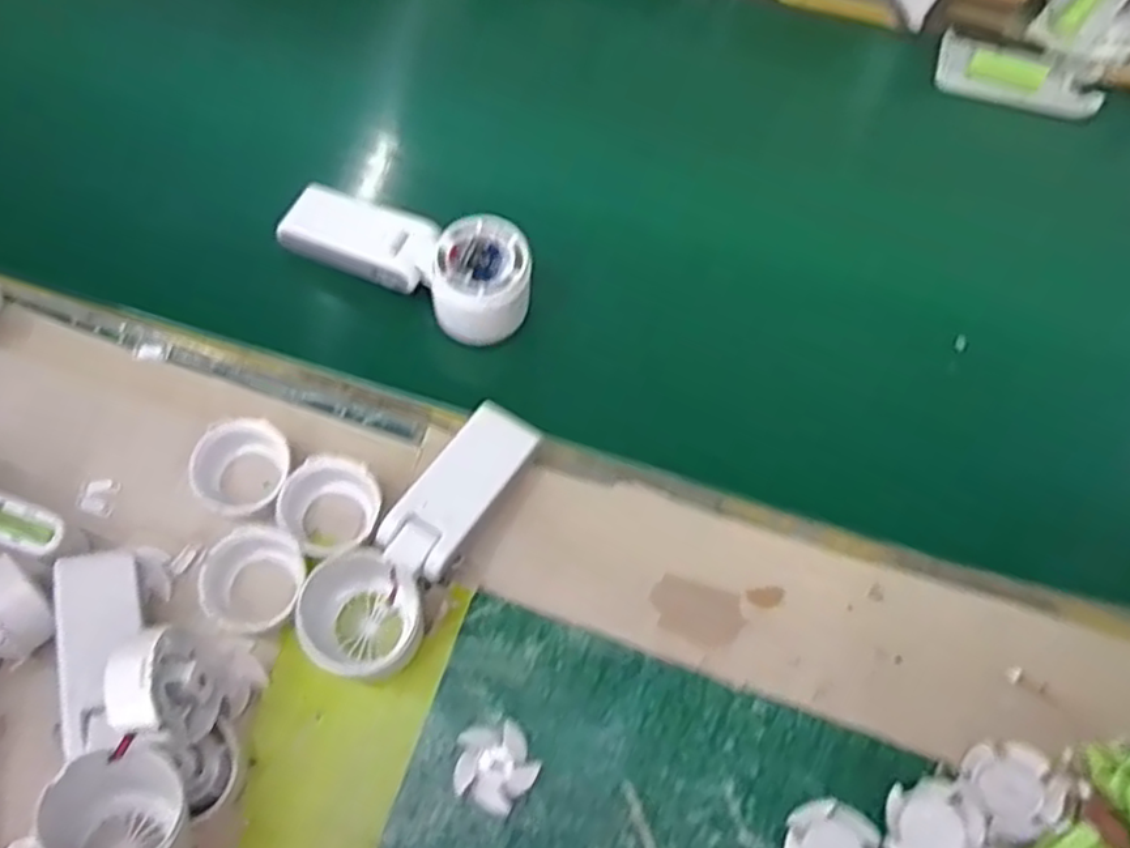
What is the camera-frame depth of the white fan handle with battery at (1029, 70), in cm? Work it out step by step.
Opposite edges: (936, 58), (1102, 103)
Actual size across the view ≈ 11.7 cm
Size in the image = √((1102 − 936)² + (103 − 58)²) = 172 px
Focal length ≈ 860 px
Depth = focal length × actual size / size in the image = 860 × 11.7 / 172 = 58.5 cm
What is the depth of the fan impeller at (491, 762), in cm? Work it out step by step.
Opposite edges: (501, 720), (501, 818)
Actual size across the view ≈ 4.8 cm
Size in the image = 818 − 720 = 98 px
Depth = focal length × actual size / size in the image = 860 × 4.8 / 98 = 42.1 cm
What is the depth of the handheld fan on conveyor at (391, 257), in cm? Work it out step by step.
Opposite edges: (300, 193), (526, 315)
Actual size across the view ≈ 15.6 cm
Size in the image = √((526 − 300)² + (315 − 193)²) = 257 px
Depth = focal length × actual size / size in the image = 860 × 15.6 / 257 = 52.2 cm
